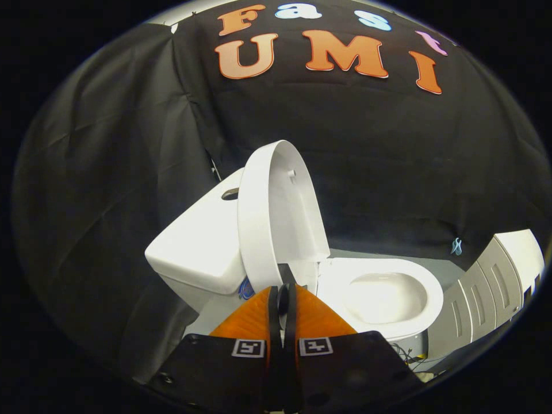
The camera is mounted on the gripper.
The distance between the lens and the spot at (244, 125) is 890 millimetres.
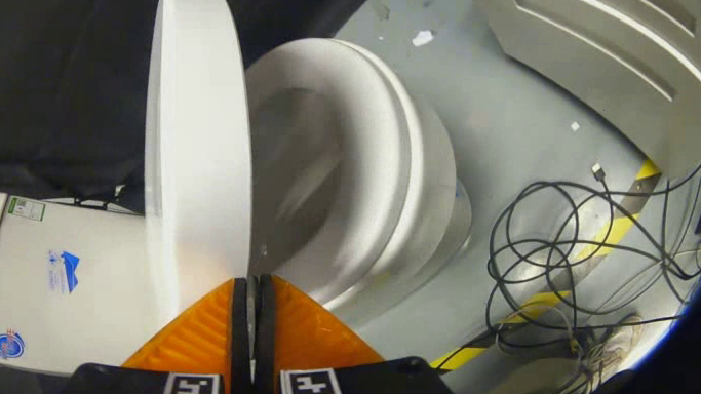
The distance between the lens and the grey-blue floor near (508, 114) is 434 millimetres.
